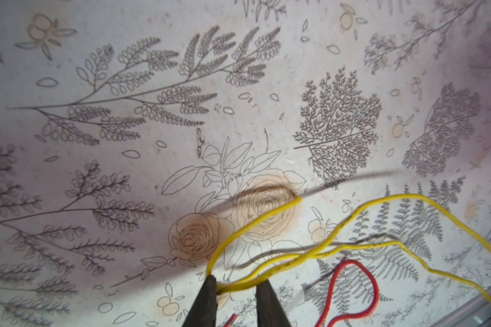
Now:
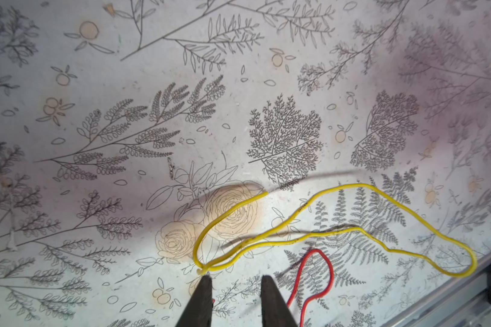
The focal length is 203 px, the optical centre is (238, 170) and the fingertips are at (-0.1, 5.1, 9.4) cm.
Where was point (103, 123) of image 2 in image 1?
[115, 67]
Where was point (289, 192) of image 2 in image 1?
[332, 191]
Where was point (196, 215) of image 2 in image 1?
[223, 208]
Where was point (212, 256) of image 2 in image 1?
[235, 261]
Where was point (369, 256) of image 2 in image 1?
[401, 272]
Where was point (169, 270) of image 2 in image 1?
[182, 275]
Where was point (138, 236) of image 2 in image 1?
[147, 228]
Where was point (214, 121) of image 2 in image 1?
[260, 88]
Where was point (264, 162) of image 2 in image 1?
[311, 150]
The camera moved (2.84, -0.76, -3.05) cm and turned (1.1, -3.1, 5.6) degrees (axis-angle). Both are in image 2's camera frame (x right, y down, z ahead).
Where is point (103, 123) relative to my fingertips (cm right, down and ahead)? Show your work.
Same point in image 1: (115, 67)
Lens distortion: small
With the camera's turn undone = (115, 67) rotated by (-1.1, 3.1, -5.6) degrees = (122, 86)
Parallax in y = 86 - 123 = -37 px
Pixels from centre = 86 - 170 = -84 px
Depth = (focal length × move down - pixels from centre × move ahead) / parallax = (203 × (-0.76) - (-84) × (-3.05)) / (-37) = (-154.28 - 256.2) / (-37) = -410.48 / (-37) = 11.1 cm
Right of the camera ≈ -7.4 cm
Down from the camera ≈ -2.4 cm
Offset = (right, down, depth) - fingertips = (-7.4, -2.4, 11.1) - (-0.1, 5.1, 9.4) = (-7.3, -7.5, 1.7) cm
Between the fingers? no
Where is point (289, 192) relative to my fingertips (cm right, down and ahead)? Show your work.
Same point in image 1: (332, 191)
Lens distortion: small
With the camera's turn undone = (332, 191) rotated by (-1.1, 3.1, -5.6) degrees = (348, 185)
Parallax in x = 348 - 289 = 59 px
Pixels from centre = 348 - 238 = 110 px
Depth = (focal length × move right - pixels from centre × move ahead) / parallax = (203 × 2.84 - 110 × (-3.05)) / 59 = (576.52 - (-335.5)) / 59 = 912.02 / 59 = 15.5 cm
Right of the camera = (x - centre x) × depth / focal length = (289 - 238) × 15.5 / 203 = 3.9 cm
Down from the camera = (y - centre y) × depth / focal length = (192 - 170) × 15.5 / 203 = 1.7 cm
Offset = (right, down, depth) - fingertips = (3.9, 1.7, 15.5) - (-0.1, 5.1, 9.4) = (4.0, -3.4, 6.1) cm
Between the fingers? no
